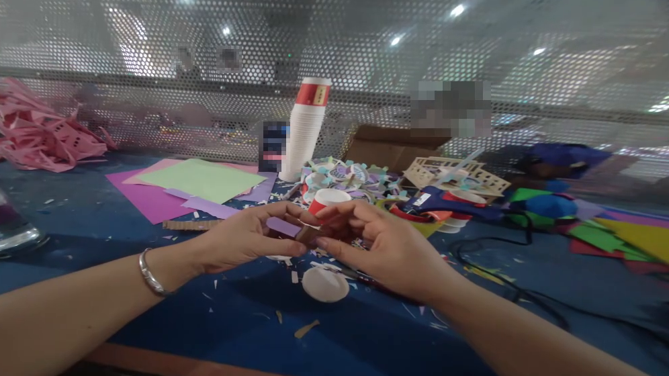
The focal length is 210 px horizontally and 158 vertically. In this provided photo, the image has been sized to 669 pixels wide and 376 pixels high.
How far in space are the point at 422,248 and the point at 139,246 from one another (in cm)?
34.6

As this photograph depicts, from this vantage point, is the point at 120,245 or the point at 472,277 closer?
the point at 120,245

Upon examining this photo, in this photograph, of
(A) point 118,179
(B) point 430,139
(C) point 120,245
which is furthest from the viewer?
(B) point 430,139

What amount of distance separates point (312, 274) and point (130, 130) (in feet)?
3.308

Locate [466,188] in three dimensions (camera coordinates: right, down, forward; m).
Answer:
(0.260, 0.006, 0.570)

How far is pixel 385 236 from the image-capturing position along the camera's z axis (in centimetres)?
20.9

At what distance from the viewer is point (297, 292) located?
0.241 metres

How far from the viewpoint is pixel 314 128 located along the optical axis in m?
0.496

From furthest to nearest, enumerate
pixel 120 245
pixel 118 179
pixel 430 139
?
pixel 430 139
pixel 118 179
pixel 120 245

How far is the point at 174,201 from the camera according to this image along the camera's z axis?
342 millimetres

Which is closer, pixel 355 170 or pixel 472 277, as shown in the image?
pixel 472 277

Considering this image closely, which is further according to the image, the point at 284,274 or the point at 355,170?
the point at 355,170

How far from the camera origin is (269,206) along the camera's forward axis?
22.1cm

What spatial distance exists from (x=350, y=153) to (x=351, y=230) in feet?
1.334

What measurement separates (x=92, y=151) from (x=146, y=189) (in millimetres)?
299

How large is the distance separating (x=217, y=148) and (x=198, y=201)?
1.380 ft

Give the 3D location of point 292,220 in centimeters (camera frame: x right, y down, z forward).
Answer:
(-4.8, 5.1, 24.7)

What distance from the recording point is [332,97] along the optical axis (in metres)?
0.651

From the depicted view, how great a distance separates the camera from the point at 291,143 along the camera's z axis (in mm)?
499

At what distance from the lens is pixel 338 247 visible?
0.209 metres

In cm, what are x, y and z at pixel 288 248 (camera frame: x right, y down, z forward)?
(-4.1, 7.6, 19.2)

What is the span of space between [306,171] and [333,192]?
0.523ft

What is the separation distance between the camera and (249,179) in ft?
1.666
